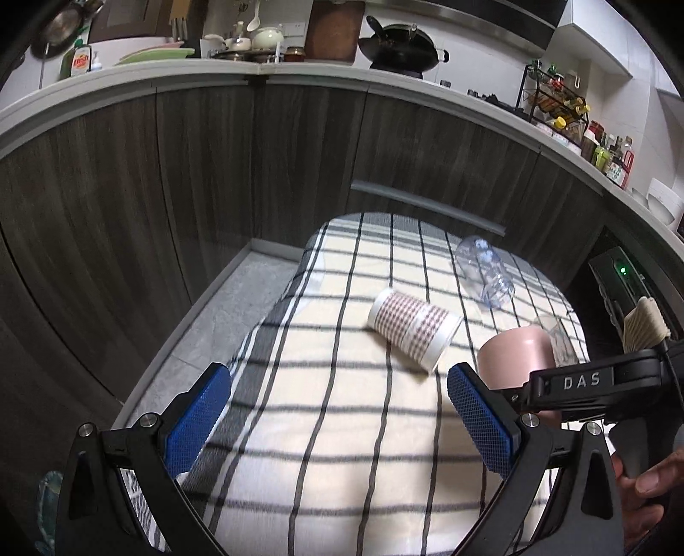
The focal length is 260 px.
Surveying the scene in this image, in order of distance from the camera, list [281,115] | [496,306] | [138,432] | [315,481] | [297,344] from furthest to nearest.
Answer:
[281,115] > [496,306] > [297,344] > [315,481] > [138,432]

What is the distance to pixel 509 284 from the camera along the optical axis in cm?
35.0

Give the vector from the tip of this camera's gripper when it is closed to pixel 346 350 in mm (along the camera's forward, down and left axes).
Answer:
(156, 32, -8)

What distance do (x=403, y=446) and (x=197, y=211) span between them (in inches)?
29.82

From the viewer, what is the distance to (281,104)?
701mm

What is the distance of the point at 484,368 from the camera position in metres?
0.192

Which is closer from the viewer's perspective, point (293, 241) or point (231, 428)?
point (231, 428)

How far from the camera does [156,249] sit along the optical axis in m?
0.538

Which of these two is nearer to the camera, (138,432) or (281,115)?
(138,432)

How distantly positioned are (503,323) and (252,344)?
370 mm

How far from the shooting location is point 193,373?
0.705 metres

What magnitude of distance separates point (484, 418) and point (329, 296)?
0.929 ft

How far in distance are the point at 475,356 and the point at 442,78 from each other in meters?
1.314

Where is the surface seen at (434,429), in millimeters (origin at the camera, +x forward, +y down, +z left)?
(226, 140, -96)

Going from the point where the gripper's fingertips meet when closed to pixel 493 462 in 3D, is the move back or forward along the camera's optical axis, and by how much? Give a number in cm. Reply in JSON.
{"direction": "back", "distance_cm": 7.1}

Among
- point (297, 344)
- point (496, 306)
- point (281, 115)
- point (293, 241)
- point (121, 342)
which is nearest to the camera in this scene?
point (297, 344)

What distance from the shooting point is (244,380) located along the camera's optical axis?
0.770 ft

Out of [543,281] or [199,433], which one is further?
[543,281]

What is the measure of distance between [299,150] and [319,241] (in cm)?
55.0

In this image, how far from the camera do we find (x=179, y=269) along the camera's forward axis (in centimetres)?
65.9

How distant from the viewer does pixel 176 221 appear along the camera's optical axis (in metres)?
0.585

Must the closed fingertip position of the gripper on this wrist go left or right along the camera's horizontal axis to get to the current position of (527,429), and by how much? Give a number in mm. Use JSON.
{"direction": "right", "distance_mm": 59}

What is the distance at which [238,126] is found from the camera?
69.1cm

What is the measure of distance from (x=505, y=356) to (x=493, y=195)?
780mm

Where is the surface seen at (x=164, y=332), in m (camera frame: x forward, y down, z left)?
(0.645, 0.125, 0.514)

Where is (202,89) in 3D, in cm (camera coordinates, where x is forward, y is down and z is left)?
(45.6, -51.6, 35.1)

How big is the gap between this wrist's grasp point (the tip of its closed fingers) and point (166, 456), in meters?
0.094
